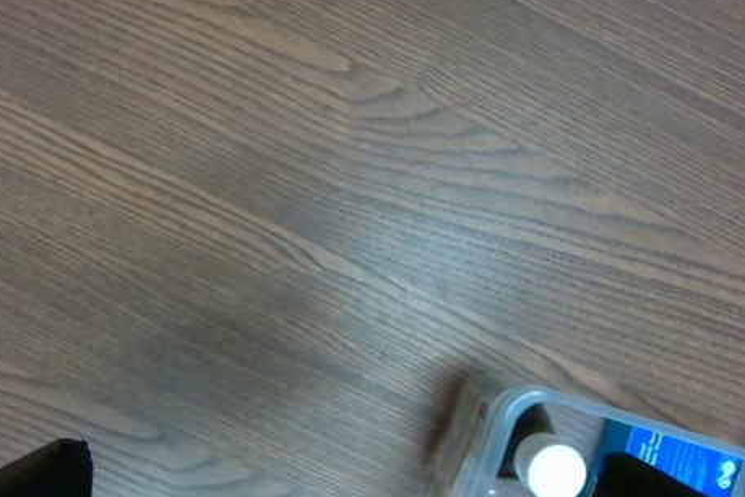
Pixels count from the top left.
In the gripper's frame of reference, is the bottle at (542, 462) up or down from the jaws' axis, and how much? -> 11.8 centimetres down
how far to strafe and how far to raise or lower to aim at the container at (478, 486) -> 7.2 centimetres to the right; 14.5 centimetres down
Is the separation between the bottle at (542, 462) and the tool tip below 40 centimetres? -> Yep
